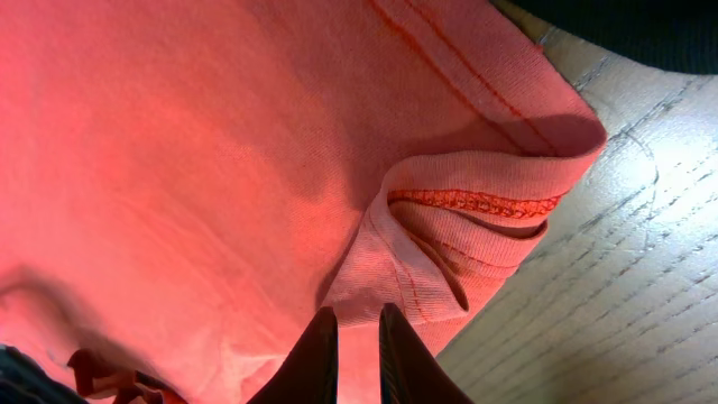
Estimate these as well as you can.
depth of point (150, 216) 18.5 cm
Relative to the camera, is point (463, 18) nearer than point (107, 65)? yes
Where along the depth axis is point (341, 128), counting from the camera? 11.5 cm
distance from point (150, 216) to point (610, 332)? 20.4 cm
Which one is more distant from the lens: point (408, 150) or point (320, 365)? point (408, 150)
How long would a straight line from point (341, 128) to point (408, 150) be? 2.3 cm
